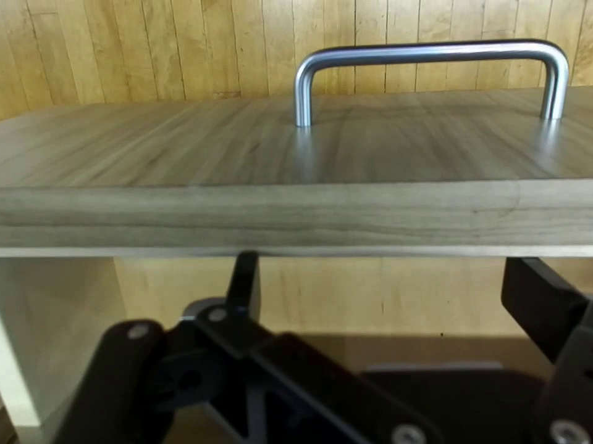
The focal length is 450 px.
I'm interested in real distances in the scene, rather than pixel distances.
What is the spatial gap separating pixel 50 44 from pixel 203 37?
329mm

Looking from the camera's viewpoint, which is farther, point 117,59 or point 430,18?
point 117,59

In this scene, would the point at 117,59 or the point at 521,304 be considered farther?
the point at 117,59

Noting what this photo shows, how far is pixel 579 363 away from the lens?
9.0 centimetres

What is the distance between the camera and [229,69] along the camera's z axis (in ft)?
3.06

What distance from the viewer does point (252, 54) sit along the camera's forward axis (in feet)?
2.99

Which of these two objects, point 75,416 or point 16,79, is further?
point 16,79

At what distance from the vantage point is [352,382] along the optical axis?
8.5cm

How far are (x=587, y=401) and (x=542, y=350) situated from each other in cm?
6.1

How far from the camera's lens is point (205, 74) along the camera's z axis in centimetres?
94.1

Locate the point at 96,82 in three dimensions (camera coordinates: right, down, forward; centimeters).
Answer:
(-43.0, -30.0, 97.1)

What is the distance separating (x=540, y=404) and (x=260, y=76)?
0.93 m

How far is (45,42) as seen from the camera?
94.4 cm

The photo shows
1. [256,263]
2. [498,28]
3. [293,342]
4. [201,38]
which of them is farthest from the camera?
[201,38]

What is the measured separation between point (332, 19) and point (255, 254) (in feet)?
2.67

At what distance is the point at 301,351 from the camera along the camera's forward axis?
0.10 metres

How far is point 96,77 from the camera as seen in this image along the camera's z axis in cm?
96.6

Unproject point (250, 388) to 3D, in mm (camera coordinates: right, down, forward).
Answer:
(-10, 36, 97)

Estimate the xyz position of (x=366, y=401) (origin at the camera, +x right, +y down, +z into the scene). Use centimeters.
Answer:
(1.2, 3.1, 7.8)

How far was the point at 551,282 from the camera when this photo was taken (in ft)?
0.43

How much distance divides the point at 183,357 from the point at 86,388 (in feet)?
0.08

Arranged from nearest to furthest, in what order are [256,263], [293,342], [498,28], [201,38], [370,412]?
[370,412], [293,342], [256,263], [498,28], [201,38]
